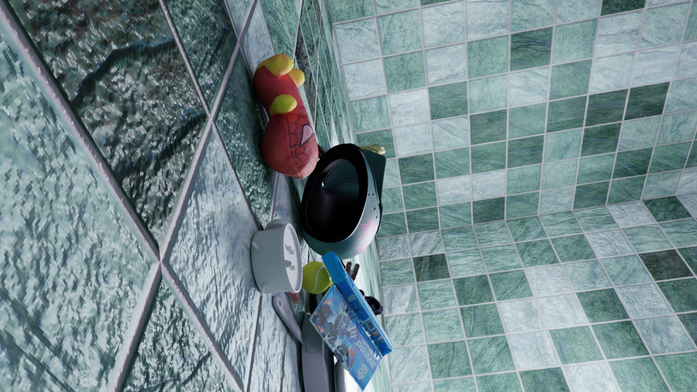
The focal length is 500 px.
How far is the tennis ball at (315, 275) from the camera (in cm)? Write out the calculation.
Opposite edges: (317, 261), (317, 294)
Actual span parallel to the image plane ≈ 6.7 cm
Span in the image = 294 − 261 = 33 px
Distance = focal length × actual span ÷ span in the image = 500 × 6.7 ÷ 33 = 101.5 cm
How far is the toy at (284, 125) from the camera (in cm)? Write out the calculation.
Opposite edges: (271, 56), (295, 178)
Actual span parallel to the image plane ≈ 22.2 cm
Span in the image = √((295 − 271)² + (178 − 56)²) = 124 px
Distance = focal length × actual span ÷ span in the image = 500 × 22.2 ÷ 124 = 89.5 cm
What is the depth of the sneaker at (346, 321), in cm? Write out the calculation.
Opposite edges: (320, 302), (380, 359)
Actual span parallel to the image plane ≈ 19.4 cm
Span in the image = √((380 − 320)² + (359 − 302)²) = 83 px
Distance = focal length × actual span ÷ span in the image = 500 × 19.4 ÷ 83 = 116.9 cm
